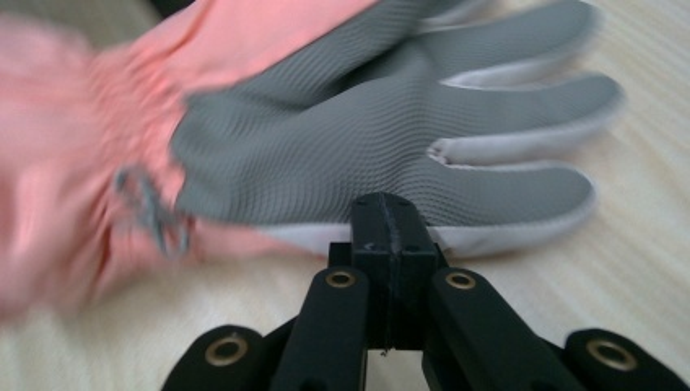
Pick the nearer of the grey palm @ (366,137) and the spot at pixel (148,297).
grey palm @ (366,137)
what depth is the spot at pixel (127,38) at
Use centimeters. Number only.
17.4
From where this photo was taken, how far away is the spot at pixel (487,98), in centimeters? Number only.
11.3
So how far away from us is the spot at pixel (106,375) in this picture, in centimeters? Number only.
11.2
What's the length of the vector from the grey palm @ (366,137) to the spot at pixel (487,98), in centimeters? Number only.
4.7
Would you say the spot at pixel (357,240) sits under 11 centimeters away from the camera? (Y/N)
Y
